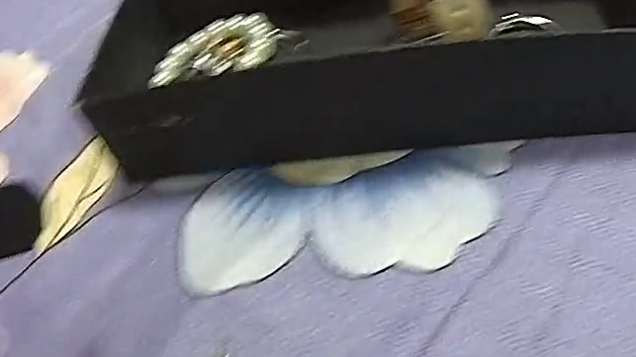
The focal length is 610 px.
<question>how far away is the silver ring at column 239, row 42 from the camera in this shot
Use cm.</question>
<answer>~24.2cm</answer>
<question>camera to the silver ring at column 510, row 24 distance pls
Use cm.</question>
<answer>~22.3cm</answer>
